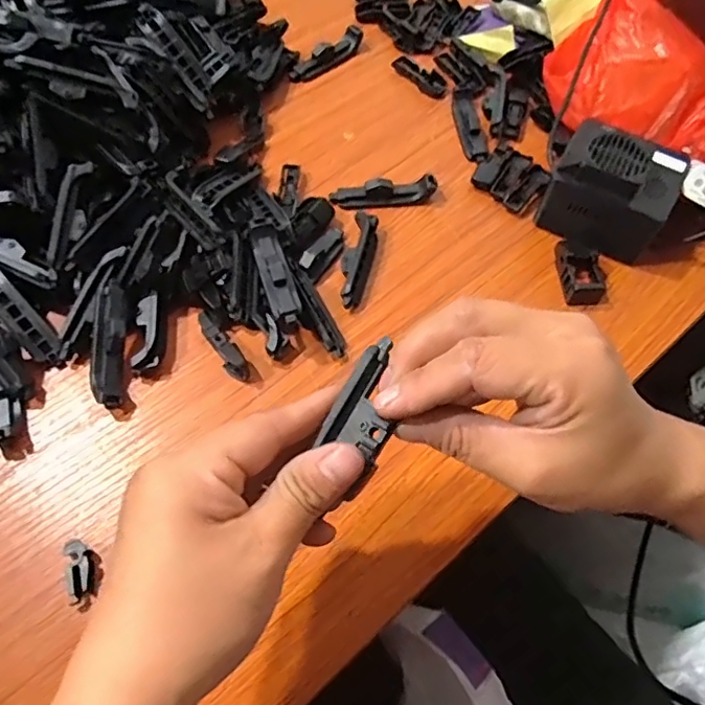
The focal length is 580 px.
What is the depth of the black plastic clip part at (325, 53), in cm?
48.7
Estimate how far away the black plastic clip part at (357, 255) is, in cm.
38.9
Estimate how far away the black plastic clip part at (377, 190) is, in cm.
41.6
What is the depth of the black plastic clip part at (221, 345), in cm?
35.4
